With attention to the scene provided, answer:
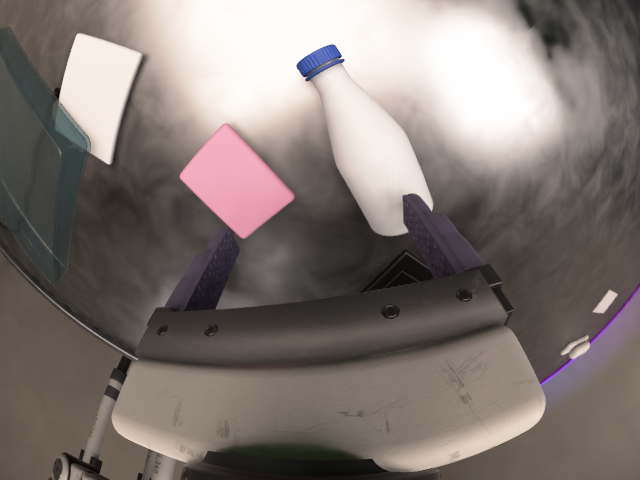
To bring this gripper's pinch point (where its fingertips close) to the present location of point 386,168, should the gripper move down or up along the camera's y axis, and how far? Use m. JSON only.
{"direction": "up", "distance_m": 0.035}

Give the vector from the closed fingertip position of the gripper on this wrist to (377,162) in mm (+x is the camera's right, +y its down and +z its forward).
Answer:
(38, -38, -9)

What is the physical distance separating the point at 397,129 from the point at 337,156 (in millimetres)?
44

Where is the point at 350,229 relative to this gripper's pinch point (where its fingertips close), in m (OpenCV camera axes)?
(0.032, 0.000, 0.081)

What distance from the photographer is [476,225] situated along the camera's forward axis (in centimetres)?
23.1

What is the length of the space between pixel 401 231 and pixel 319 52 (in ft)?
0.437

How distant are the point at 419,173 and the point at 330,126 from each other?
6.9 cm

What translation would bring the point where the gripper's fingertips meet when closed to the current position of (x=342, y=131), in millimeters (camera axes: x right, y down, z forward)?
(17, -58, -10)

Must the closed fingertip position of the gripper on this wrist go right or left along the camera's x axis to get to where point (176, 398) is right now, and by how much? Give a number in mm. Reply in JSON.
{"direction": "left", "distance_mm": 33}

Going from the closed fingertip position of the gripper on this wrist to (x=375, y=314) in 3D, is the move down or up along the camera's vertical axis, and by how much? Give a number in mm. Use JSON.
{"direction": "down", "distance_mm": 29}

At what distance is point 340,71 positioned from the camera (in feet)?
0.418

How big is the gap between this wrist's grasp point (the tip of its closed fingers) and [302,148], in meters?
0.077

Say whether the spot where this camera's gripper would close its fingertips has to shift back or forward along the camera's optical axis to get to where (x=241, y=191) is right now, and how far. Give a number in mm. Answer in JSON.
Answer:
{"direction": "forward", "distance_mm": 49}

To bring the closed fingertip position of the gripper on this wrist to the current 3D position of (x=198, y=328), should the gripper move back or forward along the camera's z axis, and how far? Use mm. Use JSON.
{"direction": "back", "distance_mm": 88}

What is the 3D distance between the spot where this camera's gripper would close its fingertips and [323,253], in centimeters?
10.0

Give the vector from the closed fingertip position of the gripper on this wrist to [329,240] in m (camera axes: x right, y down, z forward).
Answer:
(0.012, 0.011, 0.088)

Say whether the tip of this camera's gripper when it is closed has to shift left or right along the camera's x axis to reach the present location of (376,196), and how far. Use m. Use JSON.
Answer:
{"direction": "right", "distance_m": 0.040}

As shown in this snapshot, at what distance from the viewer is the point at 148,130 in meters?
0.173

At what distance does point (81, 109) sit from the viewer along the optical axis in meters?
0.141

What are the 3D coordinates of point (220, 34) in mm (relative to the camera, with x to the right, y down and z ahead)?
(-79, -163, 134)
